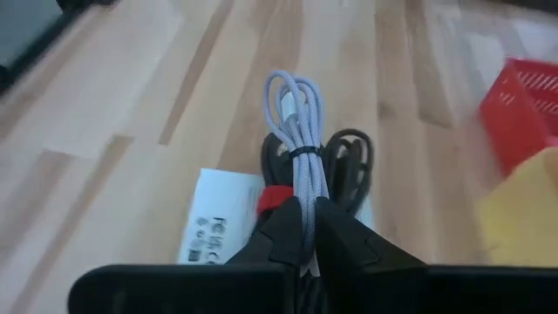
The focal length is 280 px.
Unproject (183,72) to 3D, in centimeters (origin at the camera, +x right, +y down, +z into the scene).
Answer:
(-9.4, -8.4, 27.4)

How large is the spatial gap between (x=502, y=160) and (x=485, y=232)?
8.1cm

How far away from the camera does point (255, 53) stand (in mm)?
302

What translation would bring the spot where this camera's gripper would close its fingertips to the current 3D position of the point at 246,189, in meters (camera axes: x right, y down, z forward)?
(-0.033, 0.001, 0.074)

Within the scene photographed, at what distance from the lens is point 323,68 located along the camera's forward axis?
306 mm

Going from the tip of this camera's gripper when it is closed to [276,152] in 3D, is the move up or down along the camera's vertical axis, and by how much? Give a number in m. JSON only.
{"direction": "up", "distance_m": 0.023}

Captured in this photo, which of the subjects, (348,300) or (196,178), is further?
(196,178)

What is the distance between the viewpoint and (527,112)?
23.0cm

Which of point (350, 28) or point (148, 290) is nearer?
point (148, 290)

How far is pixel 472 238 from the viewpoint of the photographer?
22.4 cm

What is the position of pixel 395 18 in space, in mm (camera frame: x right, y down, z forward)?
(153, -188, 375)

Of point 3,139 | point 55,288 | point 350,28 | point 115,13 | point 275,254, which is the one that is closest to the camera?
point 275,254

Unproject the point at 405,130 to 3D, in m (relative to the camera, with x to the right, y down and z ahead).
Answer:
(0.122, -0.028, 0.275)

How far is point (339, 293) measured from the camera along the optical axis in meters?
0.073

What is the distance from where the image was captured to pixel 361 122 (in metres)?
0.272

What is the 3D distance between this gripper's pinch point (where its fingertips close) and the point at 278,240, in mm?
41

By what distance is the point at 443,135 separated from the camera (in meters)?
0.278

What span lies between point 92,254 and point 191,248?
0.075 metres

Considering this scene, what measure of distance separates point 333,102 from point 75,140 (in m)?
0.227

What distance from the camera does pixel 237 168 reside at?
22.8 centimetres

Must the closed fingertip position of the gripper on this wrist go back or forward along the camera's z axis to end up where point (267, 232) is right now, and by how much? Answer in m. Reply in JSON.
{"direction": "back", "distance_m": 0.035}

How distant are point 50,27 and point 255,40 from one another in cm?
20.6

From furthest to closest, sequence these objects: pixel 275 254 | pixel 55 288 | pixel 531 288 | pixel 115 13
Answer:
pixel 115 13 > pixel 55 288 > pixel 275 254 > pixel 531 288

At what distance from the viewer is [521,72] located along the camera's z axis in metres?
0.271

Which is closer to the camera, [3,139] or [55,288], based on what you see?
[55,288]

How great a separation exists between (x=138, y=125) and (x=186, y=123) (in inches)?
1.53

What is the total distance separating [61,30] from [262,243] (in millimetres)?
339
